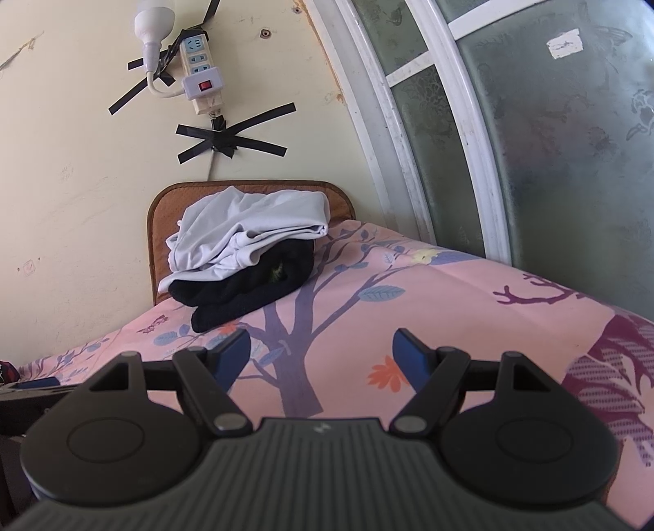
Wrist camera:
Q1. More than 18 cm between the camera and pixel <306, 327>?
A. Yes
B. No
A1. A

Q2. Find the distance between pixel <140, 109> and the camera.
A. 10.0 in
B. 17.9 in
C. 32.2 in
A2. B

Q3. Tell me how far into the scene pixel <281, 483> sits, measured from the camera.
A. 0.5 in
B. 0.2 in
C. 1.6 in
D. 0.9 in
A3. C

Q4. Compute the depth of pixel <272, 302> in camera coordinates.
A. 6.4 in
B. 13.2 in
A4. B

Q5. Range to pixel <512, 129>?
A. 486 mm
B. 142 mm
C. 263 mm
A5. C

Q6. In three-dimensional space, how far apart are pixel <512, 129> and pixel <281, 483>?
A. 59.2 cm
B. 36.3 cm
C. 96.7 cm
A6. B

